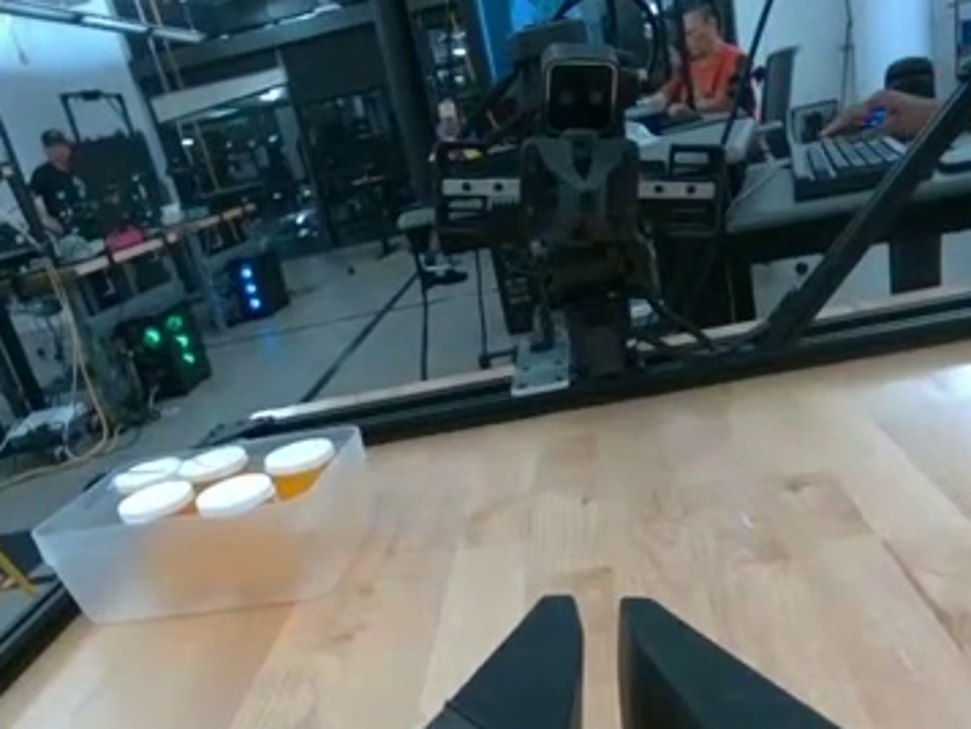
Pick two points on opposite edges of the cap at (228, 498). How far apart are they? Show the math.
True span ≈ 4.3 cm
Opposite edges: (198, 511), (269, 483)
Span in pixels = √((269 - 198)² + (511 - 483)²) = 76 px
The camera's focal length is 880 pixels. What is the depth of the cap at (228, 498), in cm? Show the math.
Depth = focal length · true span / span in pixels = 880 · 4.3 / 76 = 49.8 cm
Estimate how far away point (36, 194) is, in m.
3.968
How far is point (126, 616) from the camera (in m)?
0.541
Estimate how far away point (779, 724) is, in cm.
7.2
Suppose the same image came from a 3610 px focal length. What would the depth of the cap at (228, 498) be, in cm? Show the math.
Depth = focal length · true span / span in pixels = 3610 · 4.3 / 76 = 204.2 cm
